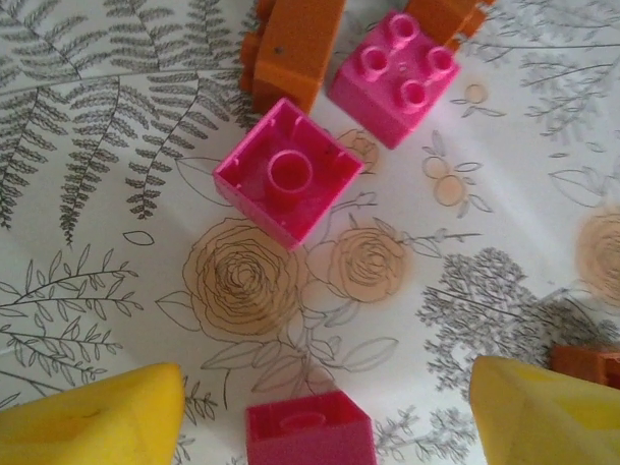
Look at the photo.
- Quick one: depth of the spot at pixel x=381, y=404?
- Estimated at 0.131 m.
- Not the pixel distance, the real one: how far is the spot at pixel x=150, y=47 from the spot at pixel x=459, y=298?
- 0.139 m
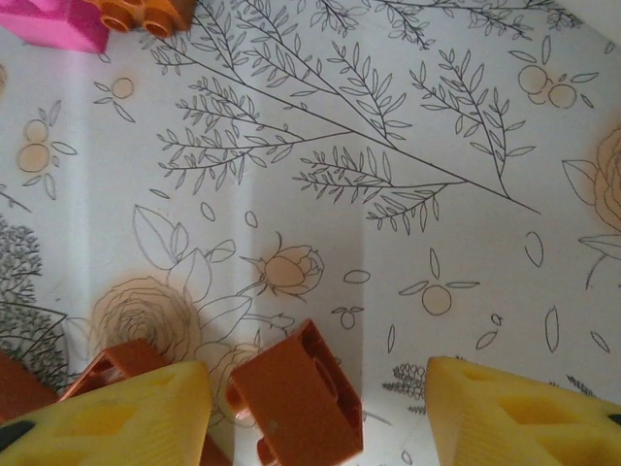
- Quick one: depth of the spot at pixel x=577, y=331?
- Estimated at 0.113 m.
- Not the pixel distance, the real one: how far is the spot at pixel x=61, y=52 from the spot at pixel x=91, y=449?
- 0.145 m
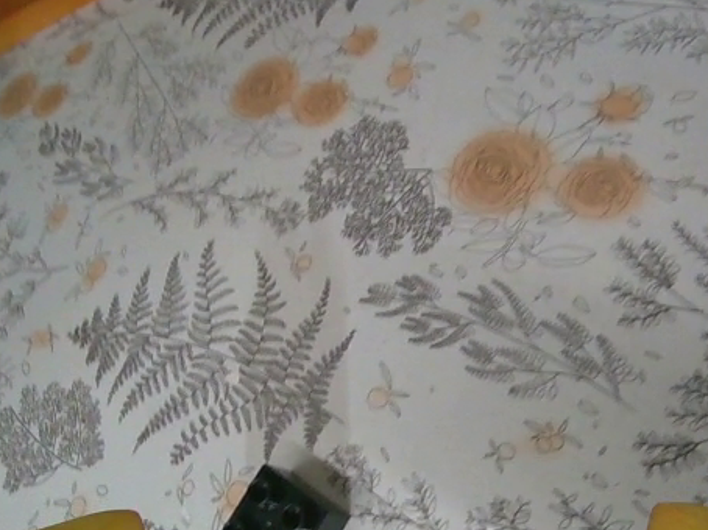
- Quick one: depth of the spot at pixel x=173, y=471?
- Estimated at 0.250 m.
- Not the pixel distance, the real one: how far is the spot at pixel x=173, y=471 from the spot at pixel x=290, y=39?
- 0.232 m
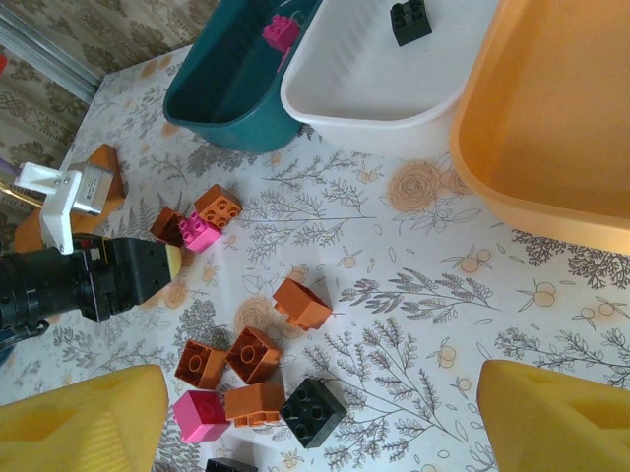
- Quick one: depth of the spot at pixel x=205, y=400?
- Estimated at 0.299 m.
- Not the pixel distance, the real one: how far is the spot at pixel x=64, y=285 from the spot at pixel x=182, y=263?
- 0.118 m
